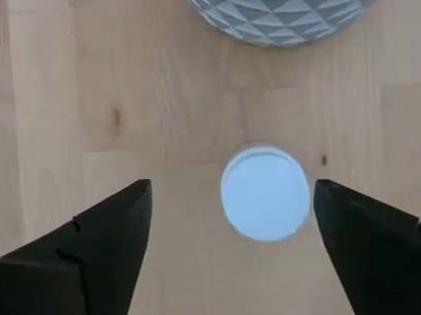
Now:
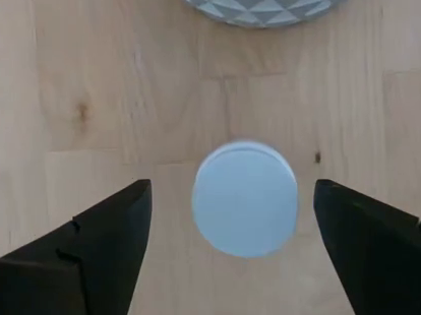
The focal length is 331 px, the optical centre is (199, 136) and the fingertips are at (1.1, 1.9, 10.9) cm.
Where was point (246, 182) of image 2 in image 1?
[269, 181]
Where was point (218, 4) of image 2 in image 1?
[240, 29]
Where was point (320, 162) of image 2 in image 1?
[327, 164]
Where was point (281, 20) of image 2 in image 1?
[292, 42]
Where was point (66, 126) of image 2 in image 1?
[102, 130]
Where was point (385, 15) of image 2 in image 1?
[384, 38]
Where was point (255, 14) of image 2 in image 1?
[272, 38]
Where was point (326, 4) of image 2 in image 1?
[332, 30]
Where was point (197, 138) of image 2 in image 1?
[219, 142]
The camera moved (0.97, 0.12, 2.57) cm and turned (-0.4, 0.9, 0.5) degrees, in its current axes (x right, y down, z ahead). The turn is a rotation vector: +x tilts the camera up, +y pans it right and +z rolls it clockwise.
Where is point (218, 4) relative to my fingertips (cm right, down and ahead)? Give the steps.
Same point in image 1: (240, 29)
Lens distortion: small
Without the rotation = (240, 29) rotated by (0.4, -0.9, -0.5) degrees = (234, 26)
Parallax in y = 26 − 4 = 22 px
Pixels from centre = 26 − 136 = -110 px
Depth = (focal length × move down − pixels from centre × move ahead) ÷ parallax = (331 × 0.12 − (-110) × 2.57) ÷ 22 = (39.72 − (-282.7)) ÷ 22 = 322.42 ÷ 22 = 14.7 cm
Right of the camera = (x − centre x) × depth ÷ focal length = (218 − 199) × 14.7 ÷ 331 = 0.8 cm
Down from the camera = (y − centre y) × depth ÷ focal length = (4 − 136) × 14.7 ÷ 331 = -5.9 cm
Offset = (right, down, depth) − fingertips = (0.8, -5.9, 14.7) − (1.1, 1.9, 10.9) = (-0.3, -7.8, 3.8) cm
Would the fingertips close on that exact spot? no
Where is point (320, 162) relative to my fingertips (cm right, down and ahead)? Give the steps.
Same point in image 1: (327, 164)
Lens distortion: small
Without the rotation = (327, 164) rotated by (0.4, -0.9, -0.5) degrees = (321, 160)
Parallax in y = 160 − 162 = -2 px, too small to triangulate
Estimated depth ≈ 17.3 cm
Right of the camera = (x − centre x) × depth ÷ focal length = (320 − 199) × 17.3 ÷ 331 = 6.3 cm
Down from the camera = (y − centre y) × depth ÷ focal length = (162 − 136) × 17.3 ÷ 331 = 1.4 cm
Offset = (right, down, depth) − fingertips = (6.3, 1.4, 17.3) − (1.1, 1.9, 10.9) = (5.2, -0.5, 6.4) cm
Would the fingertips close on that exact spot? no
